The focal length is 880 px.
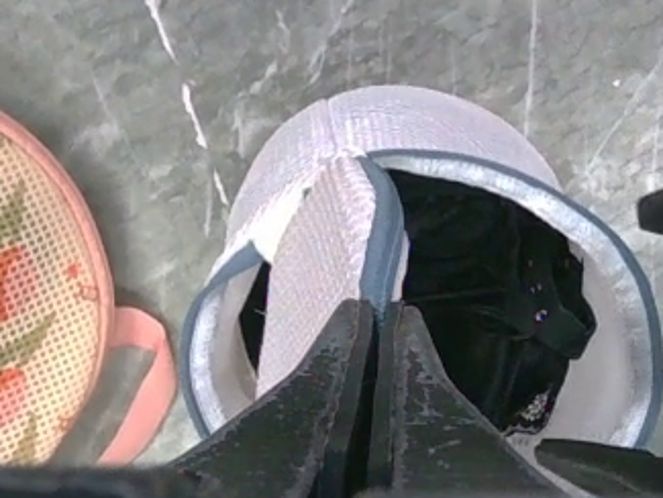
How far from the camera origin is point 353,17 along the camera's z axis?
42.4 centimetres

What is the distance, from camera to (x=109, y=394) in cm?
40.5

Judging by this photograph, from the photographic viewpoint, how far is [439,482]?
0.076m

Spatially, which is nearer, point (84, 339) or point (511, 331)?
point (511, 331)

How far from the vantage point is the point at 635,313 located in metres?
0.294

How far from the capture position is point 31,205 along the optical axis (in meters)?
0.367

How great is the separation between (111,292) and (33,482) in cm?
36.0

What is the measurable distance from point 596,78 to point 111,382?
0.923 feet

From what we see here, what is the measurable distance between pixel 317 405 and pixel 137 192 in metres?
0.330

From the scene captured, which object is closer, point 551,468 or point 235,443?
point 235,443

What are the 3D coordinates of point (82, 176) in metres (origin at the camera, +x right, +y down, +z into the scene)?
(-0.111, -0.033, 0.409)

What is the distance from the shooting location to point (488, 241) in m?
0.331

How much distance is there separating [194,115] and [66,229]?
81 millimetres

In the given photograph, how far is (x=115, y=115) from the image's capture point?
409 mm

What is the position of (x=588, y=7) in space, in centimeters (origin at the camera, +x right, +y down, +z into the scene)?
(13.5, -12.6, 44.4)

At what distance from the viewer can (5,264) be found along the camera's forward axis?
36.5cm

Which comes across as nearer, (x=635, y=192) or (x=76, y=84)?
(x=76, y=84)

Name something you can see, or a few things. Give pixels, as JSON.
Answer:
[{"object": "bra", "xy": [486, 309]}]
